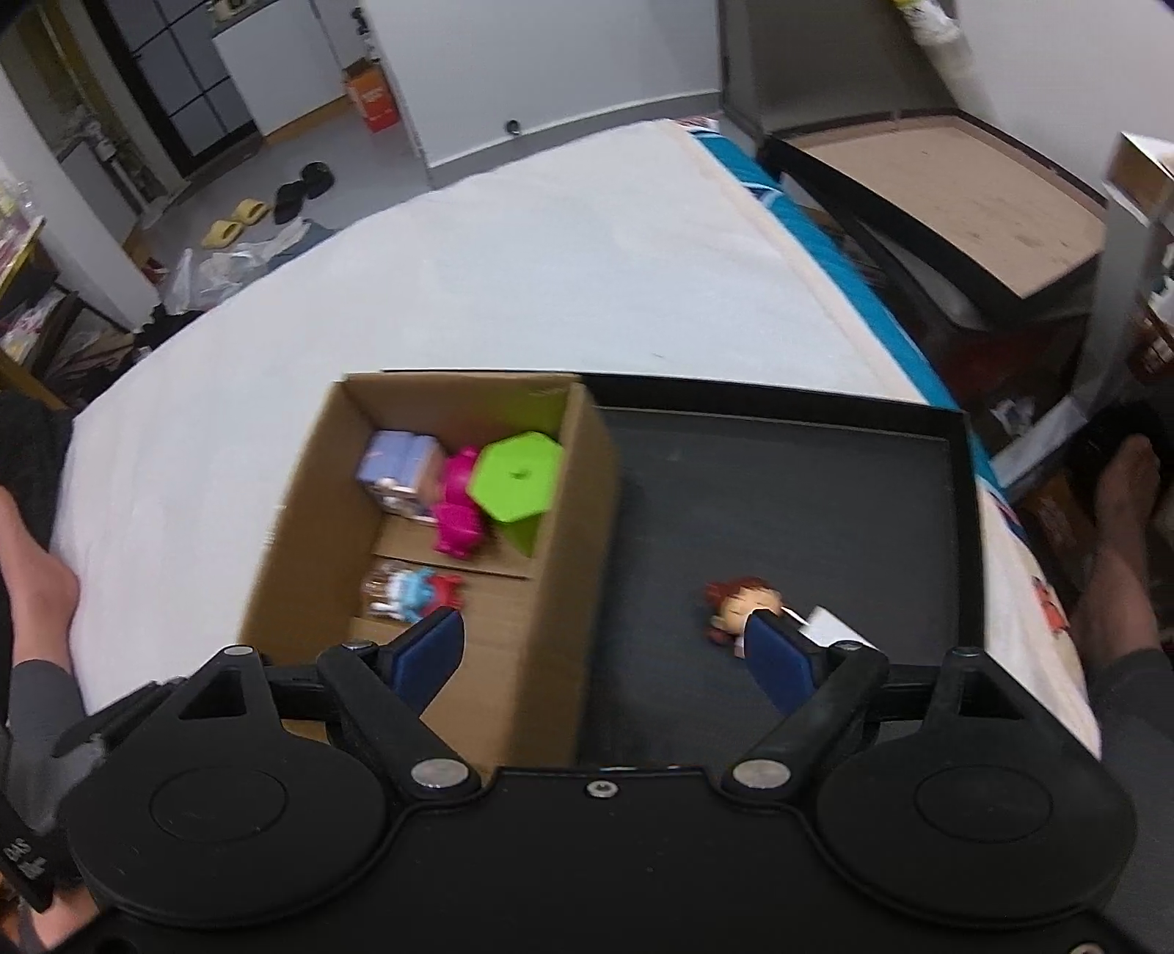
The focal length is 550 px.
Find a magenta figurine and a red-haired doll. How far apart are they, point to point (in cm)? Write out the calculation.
Magenta figurine: at (458, 518), depth ≈ 30.3 cm
Red-haired doll: at (731, 601), depth ≈ 27.6 cm
Difference in the image plane ≈ 15.4 cm
Depth difference = 30.3 - 27.6 = 2.7 cm
Total distance = sqrt(difference in the image plane^2 + depth difference^2) = sqrt(15.4^2 + 2.7^2) = 15.6 cm
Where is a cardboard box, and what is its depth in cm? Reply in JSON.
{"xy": [511, 707], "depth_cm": 19.1}
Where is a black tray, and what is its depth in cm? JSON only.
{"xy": [850, 501], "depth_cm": 31.3}
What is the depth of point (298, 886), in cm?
3.4
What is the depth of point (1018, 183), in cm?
47.9
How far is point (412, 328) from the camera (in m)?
0.45
